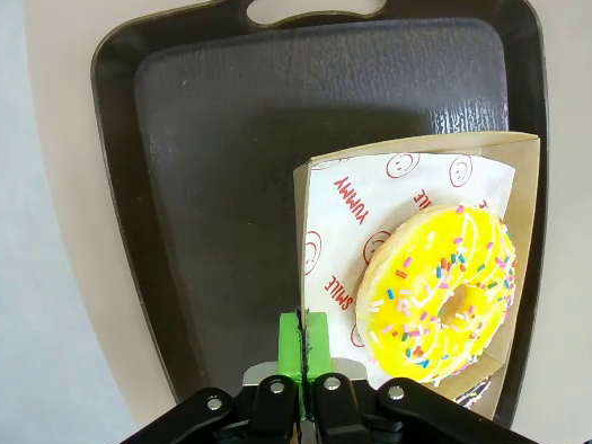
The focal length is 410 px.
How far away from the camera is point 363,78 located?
24.5 centimetres

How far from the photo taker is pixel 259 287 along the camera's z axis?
0.290 m

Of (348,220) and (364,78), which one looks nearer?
(348,220)

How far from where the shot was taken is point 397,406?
9.3 centimetres

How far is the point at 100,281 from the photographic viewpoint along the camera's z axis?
29.6cm

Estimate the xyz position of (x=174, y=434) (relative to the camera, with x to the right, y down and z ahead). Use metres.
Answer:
(-0.029, 0.050, 0.084)

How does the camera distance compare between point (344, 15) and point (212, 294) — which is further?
point (212, 294)

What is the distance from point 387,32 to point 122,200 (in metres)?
0.202

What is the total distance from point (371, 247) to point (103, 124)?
183mm

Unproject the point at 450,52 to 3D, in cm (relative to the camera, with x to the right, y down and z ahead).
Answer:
(10.0, -11.1, 23.7)

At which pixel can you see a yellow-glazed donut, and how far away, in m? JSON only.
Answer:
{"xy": [441, 291], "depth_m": 0.163}

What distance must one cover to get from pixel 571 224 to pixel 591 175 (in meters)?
0.044

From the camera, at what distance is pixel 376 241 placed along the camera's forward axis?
0.156m

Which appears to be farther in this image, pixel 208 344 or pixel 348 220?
pixel 208 344

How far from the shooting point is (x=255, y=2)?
227 millimetres

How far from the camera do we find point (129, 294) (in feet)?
0.980

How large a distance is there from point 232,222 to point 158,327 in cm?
9.5

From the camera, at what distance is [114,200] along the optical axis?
246 mm
